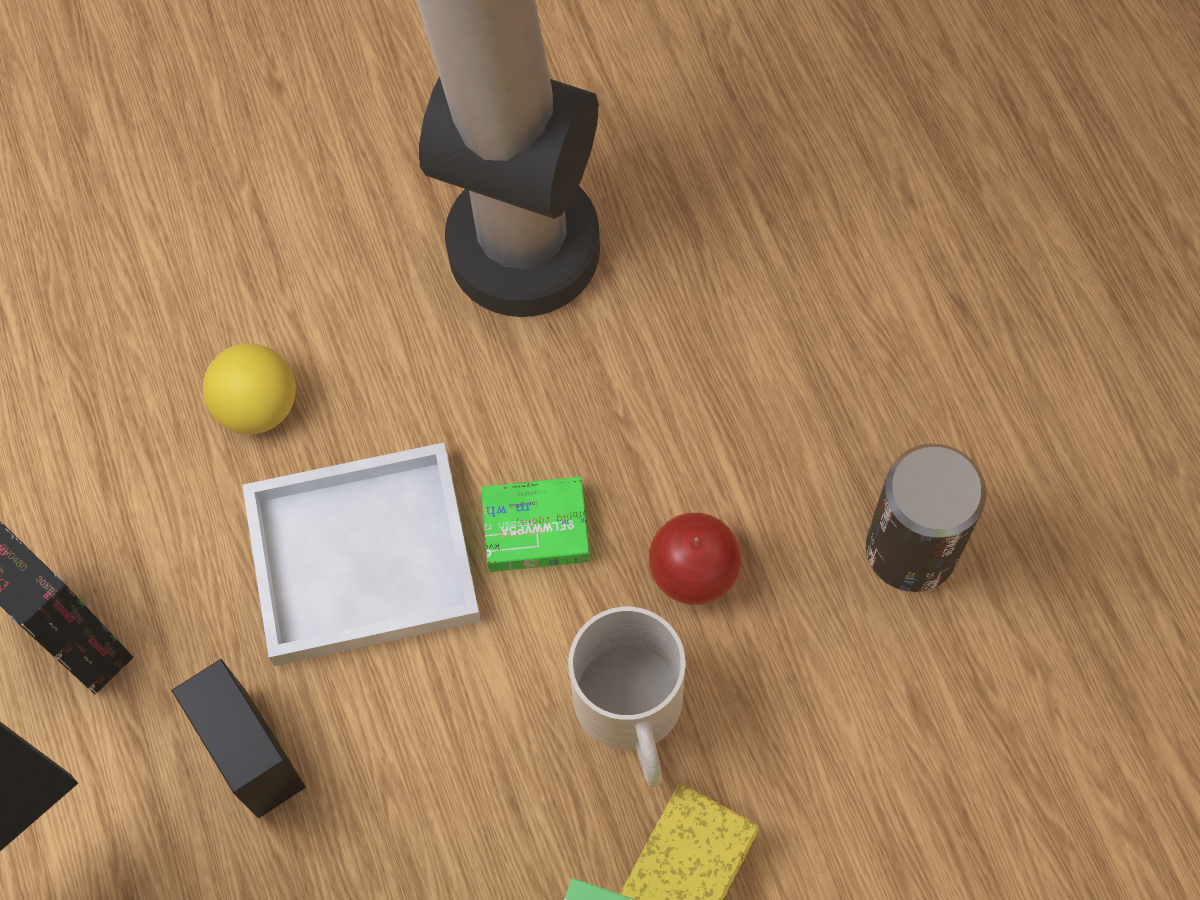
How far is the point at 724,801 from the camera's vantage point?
4.007 feet

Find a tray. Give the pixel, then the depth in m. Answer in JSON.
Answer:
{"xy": [359, 554], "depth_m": 1.293}

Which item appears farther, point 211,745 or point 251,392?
point 251,392

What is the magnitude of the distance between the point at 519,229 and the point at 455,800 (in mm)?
404

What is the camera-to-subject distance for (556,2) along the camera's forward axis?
147.8 centimetres

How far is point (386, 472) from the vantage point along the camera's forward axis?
1.312 m

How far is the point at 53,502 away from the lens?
1.317 m

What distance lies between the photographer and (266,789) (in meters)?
1.182

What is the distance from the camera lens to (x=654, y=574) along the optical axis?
49.08 inches

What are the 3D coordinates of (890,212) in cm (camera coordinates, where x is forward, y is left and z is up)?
(139.5, -22.5, 18.4)

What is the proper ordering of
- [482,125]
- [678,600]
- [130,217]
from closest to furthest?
[482,125] → [678,600] → [130,217]

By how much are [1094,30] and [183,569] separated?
0.835m

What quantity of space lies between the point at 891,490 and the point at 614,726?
238 mm

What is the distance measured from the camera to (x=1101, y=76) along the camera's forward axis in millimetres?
1438

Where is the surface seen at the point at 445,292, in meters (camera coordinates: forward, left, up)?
(1.377, 0.118, 0.121)

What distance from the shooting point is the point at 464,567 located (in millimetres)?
1267

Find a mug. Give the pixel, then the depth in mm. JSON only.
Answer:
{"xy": [628, 682], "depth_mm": 1251}

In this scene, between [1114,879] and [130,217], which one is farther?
[130,217]

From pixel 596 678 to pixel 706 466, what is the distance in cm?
17.9
